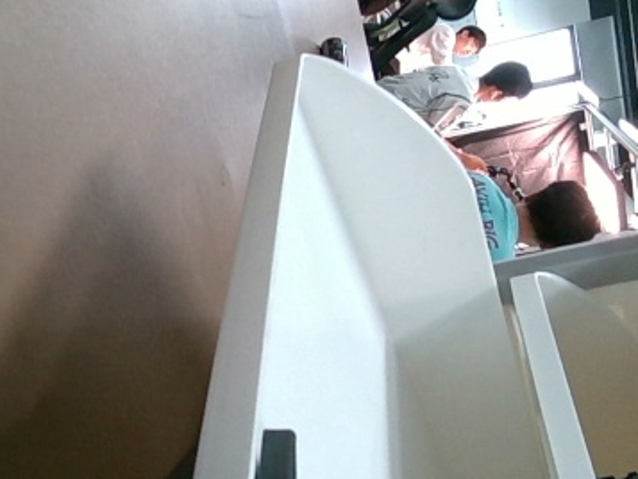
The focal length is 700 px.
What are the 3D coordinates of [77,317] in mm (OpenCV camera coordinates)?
(-83, 27, 235)

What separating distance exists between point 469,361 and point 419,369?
0.025 m

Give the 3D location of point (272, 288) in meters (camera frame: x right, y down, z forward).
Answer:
(-0.012, 0.012, 0.177)

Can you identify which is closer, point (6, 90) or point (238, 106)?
point (6, 90)

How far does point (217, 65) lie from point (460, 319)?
0.219m

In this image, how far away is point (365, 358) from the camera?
306mm

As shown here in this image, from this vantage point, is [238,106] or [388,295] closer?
[388,295]

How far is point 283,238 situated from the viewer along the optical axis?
0.196 metres

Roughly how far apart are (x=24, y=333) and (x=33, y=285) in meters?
0.016

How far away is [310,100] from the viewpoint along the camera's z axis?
278mm

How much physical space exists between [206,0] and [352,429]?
0.294m

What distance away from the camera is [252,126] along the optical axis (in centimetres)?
48.8

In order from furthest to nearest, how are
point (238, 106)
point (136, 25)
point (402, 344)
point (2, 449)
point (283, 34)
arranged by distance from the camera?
point (283, 34) → point (238, 106) → point (402, 344) → point (136, 25) → point (2, 449)

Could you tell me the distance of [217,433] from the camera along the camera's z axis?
142 mm

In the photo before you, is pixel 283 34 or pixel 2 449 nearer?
pixel 2 449

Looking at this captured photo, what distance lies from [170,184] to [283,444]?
0.201 metres

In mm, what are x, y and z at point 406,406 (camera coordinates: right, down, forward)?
(42, 80, 339)

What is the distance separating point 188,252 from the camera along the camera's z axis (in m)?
0.337

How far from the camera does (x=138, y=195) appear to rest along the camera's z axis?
295mm

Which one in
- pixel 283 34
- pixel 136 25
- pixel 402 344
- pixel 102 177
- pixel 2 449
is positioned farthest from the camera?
pixel 283 34

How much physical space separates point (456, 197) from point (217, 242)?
0.132 m

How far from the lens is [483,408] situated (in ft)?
1.141

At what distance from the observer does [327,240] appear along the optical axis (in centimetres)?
29.3
